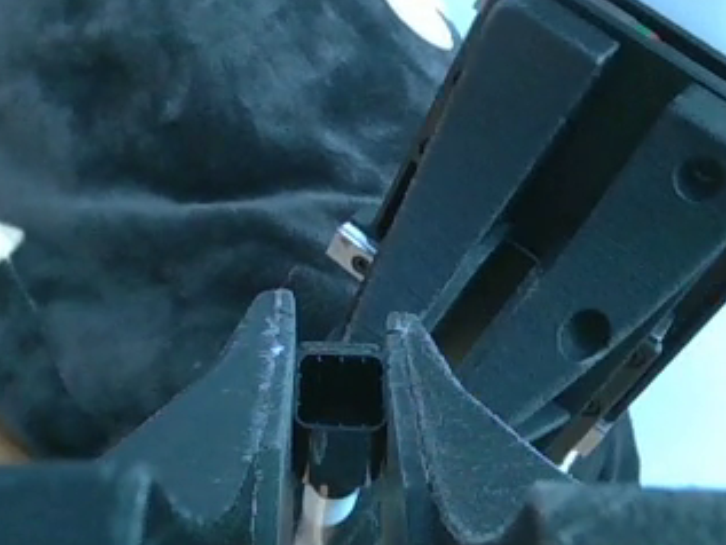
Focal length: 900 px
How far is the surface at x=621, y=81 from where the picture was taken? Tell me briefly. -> Seen from the camera, the surface at x=621, y=81 lies at a depth of 0.153 m.
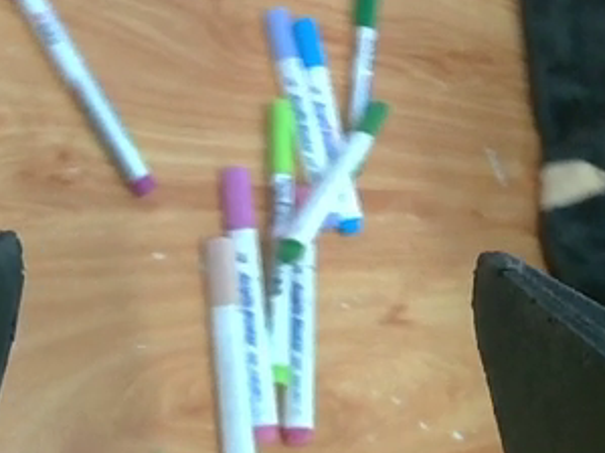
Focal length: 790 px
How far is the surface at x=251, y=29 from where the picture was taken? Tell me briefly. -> Seen from the camera, the surface at x=251, y=29 lies at a depth of 0.415 m.
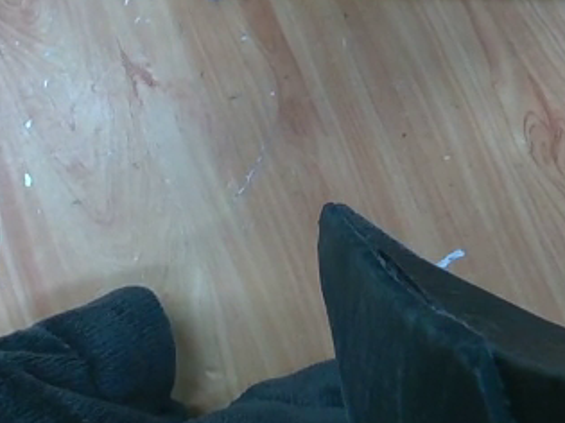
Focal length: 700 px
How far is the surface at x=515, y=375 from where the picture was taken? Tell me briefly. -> Seen from the camera, the surface at x=515, y=375 lies at a depth of 0.068 m.
